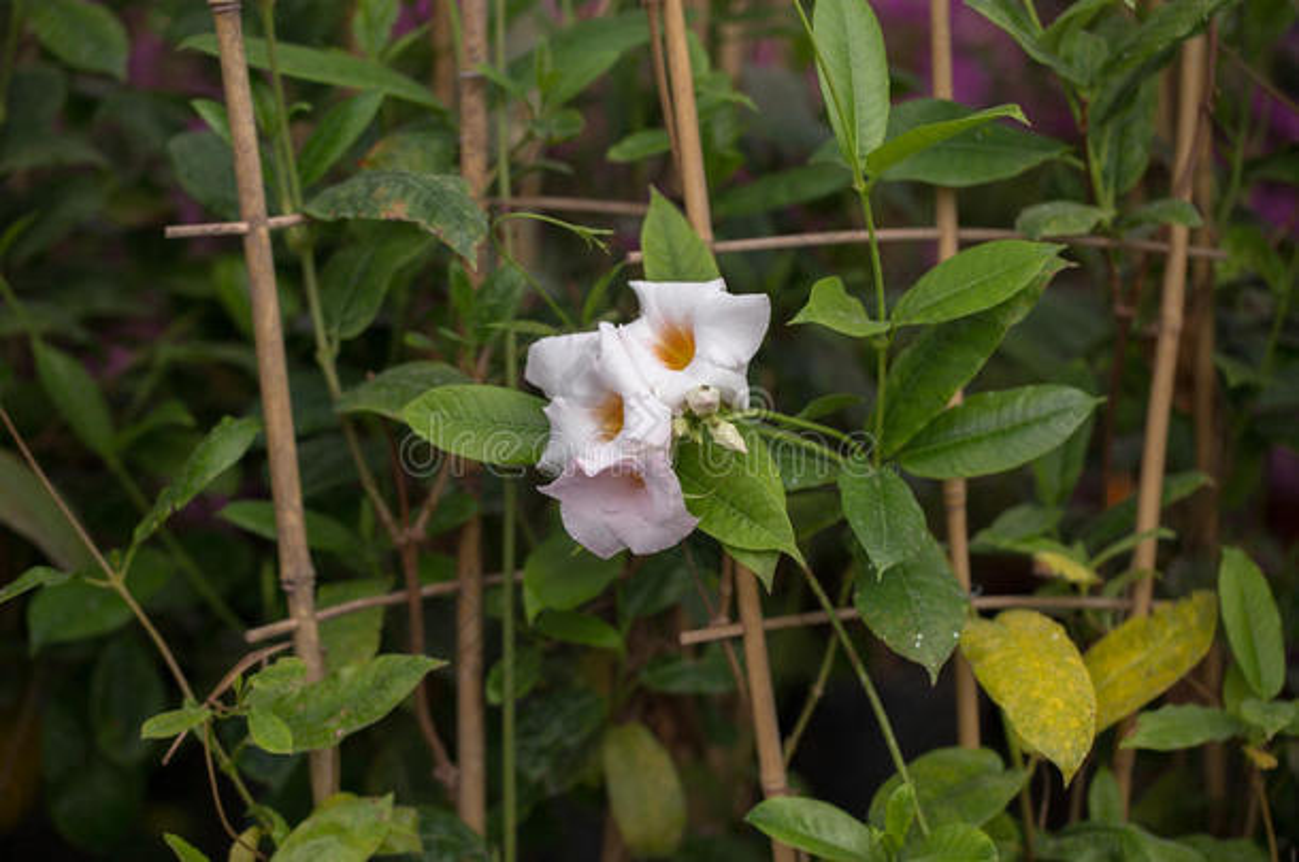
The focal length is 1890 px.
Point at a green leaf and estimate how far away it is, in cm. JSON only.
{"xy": [324, 69], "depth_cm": 107.1}
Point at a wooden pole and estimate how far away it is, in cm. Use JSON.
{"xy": [1165, 356], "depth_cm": 110.2}
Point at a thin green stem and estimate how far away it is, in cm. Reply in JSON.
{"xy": [880, 316], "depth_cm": 96.4}
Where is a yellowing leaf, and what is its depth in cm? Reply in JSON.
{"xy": [1036, 682], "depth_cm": 98.4}
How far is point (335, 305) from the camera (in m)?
1.089
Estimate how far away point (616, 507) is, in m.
0.916
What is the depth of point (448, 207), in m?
0.983
